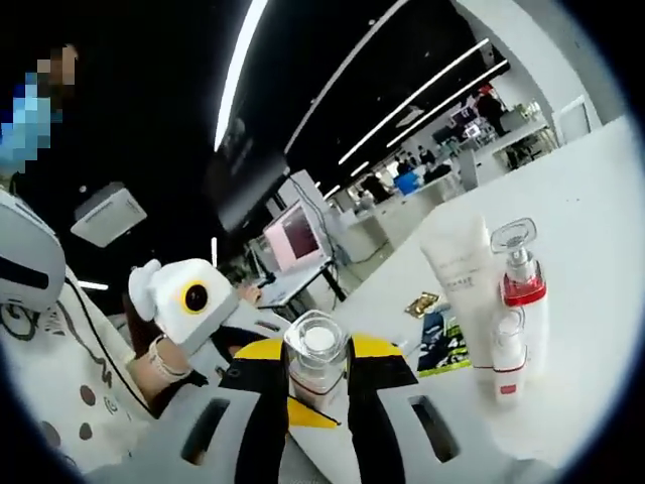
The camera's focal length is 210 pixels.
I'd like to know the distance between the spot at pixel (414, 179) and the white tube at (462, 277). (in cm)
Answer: 273.6 cm.
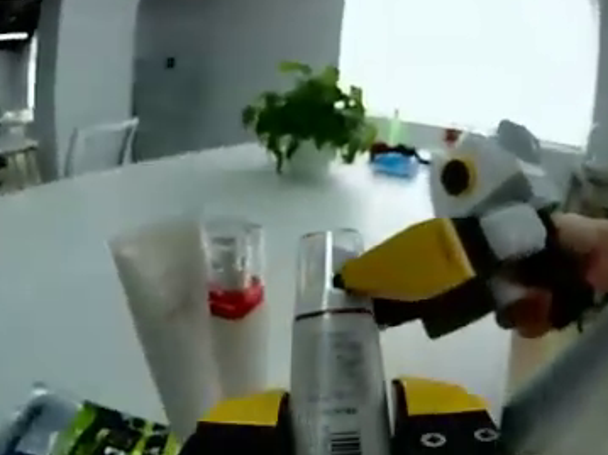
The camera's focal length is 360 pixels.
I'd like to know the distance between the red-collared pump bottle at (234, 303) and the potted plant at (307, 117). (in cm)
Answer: 82.6 cm.
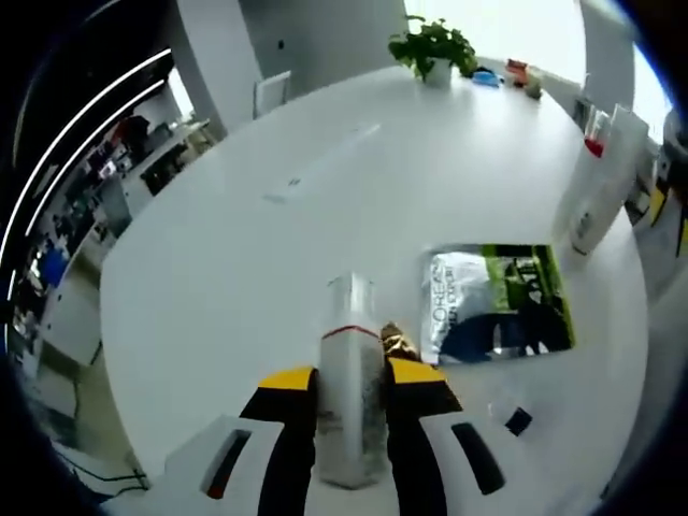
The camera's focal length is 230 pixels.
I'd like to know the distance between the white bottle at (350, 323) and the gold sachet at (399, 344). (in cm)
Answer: 8.0 cm.
